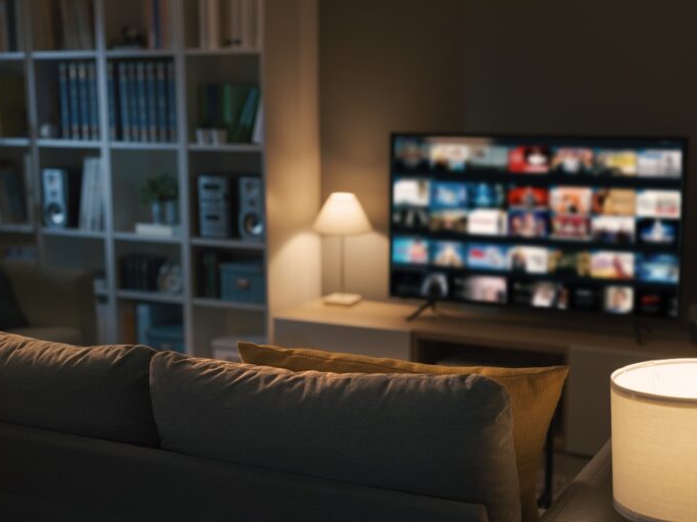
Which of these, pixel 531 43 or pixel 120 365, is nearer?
pixel 120 365

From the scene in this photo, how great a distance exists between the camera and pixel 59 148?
5.34 m

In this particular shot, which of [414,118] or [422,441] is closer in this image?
[422,441]

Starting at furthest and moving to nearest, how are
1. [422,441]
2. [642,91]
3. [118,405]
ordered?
[642,91] → [118,405] → [422,441]

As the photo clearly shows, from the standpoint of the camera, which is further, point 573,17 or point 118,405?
point 573,17

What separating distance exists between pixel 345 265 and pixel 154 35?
1.41 m

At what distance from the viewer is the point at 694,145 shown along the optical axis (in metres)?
4.13

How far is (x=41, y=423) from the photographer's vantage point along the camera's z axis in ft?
7.04

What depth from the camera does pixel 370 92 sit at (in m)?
4.77

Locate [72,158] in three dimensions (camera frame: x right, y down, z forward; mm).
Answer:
(-1459, -543, 5412)

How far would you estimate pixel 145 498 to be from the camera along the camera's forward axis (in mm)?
1951

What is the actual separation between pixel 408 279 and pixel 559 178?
32.7 inches

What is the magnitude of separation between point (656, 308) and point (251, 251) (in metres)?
1.98

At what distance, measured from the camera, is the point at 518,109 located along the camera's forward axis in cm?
442

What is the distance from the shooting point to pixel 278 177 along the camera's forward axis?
464 centimetres

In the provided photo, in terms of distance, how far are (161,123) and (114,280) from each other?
0.84m

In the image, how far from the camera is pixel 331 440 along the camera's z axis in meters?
1.83

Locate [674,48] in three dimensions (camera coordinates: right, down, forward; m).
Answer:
(1.30, -0.85, 4.11)

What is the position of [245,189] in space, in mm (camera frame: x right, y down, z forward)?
(-472, -329, 4690)

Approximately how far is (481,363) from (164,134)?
1.82 metres

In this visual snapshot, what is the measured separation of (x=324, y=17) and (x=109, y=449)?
3209 mm

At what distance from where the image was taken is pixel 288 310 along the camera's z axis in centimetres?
472

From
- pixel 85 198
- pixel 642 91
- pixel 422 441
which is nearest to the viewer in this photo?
pixel 422 441
